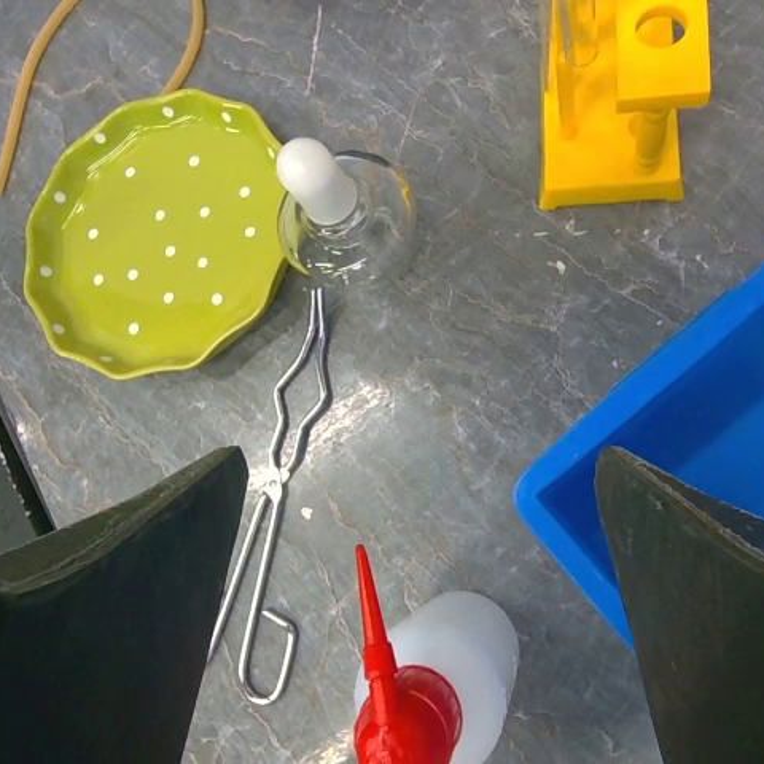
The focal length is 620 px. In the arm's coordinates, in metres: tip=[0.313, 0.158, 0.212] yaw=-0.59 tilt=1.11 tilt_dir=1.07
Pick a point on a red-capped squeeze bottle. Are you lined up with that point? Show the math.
Red-capped squeeze bottle: at (435, 693)
Where the gripper would land if lowered straight down: (492, 505)
Gap right in the image: about -0.010 m
Gap up in the image: about -0.067 m
Image right, in the arm's axes = (cos(yaw), sin(yaw)) = (cos(-0.59), sin(-0.59)) = (0.831, -0.556)
Image up, in the arm's axes = (-sin(yaw), cos(yaw)) = (0.556, 0.831)
Move = gap right * image right + gap up * image up = -0.010 * (0.831, -0.556) + (-0.067) * (0.556, 0.831) = (-0.046, -0.050) m
New position = tip + move = (0.313, 0.158) + (-0.046, -0.050) = (0.267, 0.108) m
Distance to move = sqrt((-0.046)^2 + (-0.050)^2) = 0.068 m
Lined up (within 0.02 m)? 0.068 >= 0.02, so no
